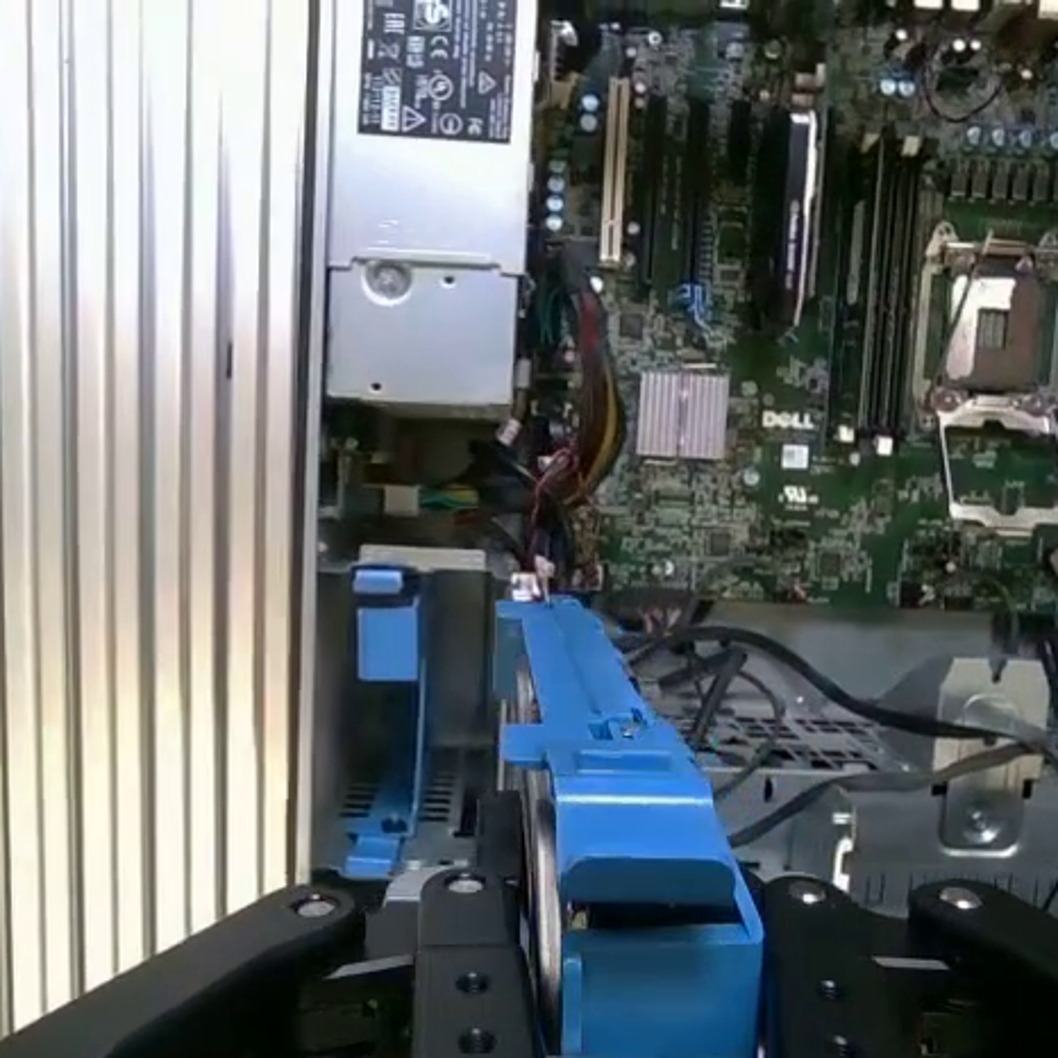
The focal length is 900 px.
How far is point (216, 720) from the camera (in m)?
0.490
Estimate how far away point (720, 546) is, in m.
0.467
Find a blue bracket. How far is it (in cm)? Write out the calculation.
Location: (389, 591)
Edge pixels: (382, 878), (392, 567)
Size in pixels = sqrt((392 - 382)**2 + (878 - 567)**2) = 311 px
Physical size ~ 11.3 cm
Distance = focal length * physical size / size in pixels = 900 * 11.3 / 311 = 32.7 cm
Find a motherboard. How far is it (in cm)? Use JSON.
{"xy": [872, 237], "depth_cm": 44.9}
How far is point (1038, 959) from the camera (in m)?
0.095
